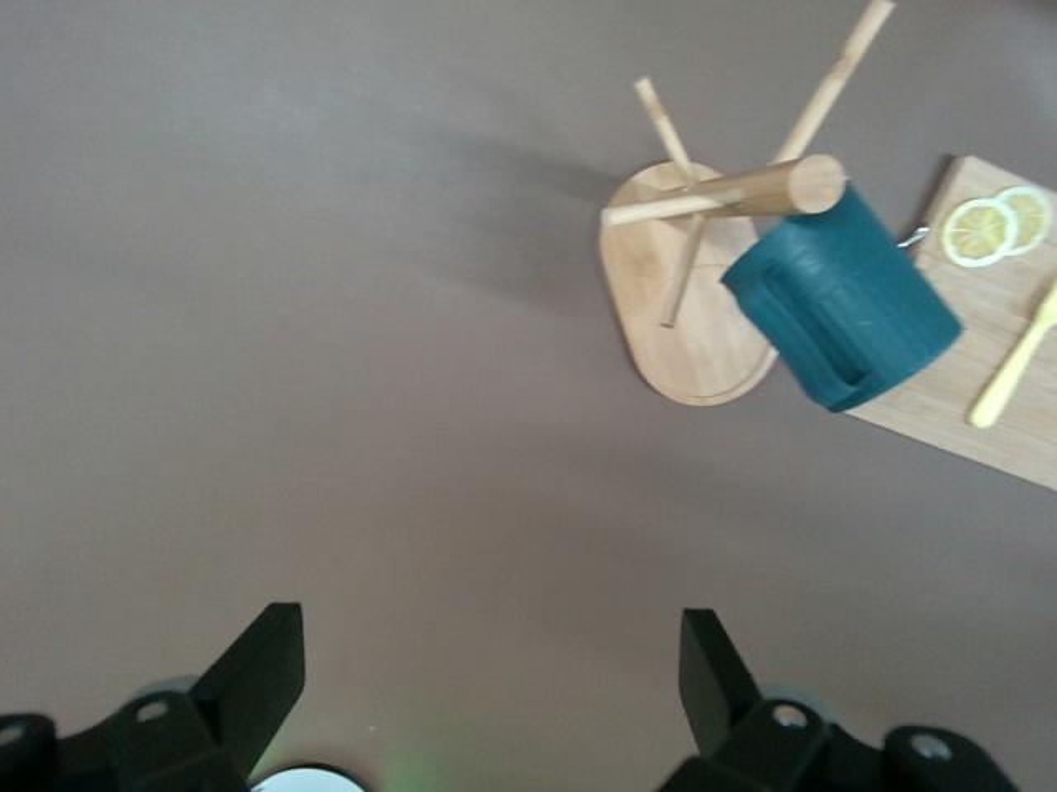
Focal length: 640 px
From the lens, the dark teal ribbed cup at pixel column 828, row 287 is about 305 millimetres away.
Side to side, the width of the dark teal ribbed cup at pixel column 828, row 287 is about 75 millimetres.
